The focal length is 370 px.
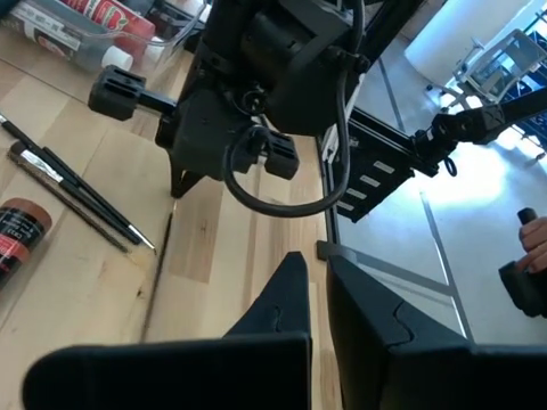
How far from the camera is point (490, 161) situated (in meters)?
3.841

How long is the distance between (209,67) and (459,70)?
455.1 centimetres

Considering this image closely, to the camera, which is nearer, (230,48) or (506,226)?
(230,48)

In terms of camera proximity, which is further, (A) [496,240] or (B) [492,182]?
(B) [492,182]

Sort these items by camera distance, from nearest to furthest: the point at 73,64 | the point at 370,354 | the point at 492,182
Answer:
1. the point at 370,354
2. the point at 73,64
3. the point at 492,182

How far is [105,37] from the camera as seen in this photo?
1.323ft

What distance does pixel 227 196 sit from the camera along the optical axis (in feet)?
1.383

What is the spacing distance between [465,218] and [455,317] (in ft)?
3.429

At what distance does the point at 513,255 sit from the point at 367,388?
329.9 cm

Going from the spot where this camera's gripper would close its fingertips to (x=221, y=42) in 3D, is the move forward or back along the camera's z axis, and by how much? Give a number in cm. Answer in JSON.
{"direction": "forward", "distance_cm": 15.8}

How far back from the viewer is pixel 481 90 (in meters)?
3.948

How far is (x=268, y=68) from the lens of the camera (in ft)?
0.777

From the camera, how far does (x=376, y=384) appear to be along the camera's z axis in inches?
2.46

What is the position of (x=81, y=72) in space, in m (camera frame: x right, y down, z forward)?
(-0.213, -0.148, 0.422)

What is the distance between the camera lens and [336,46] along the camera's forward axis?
22.8cm

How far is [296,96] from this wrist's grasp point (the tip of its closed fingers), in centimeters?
15.7

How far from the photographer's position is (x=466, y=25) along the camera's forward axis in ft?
12.699

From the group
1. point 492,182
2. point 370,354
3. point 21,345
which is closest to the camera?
point 370,354

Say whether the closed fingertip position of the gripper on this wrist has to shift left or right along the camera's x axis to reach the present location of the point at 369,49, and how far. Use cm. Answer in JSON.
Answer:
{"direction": "right", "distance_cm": 12.8}

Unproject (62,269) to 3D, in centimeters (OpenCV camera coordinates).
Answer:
(-16.1, 4.9, 28.8)

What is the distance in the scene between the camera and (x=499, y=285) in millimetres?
2394

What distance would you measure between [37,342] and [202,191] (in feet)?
0.669

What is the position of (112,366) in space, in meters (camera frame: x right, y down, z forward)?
(-0.016, 0.016, 0.036)

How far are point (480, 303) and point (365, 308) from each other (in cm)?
248.5

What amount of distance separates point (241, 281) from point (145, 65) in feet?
0.957

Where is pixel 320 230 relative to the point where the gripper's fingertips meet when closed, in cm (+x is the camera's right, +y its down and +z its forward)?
(4.4, 1.3, 35.9)
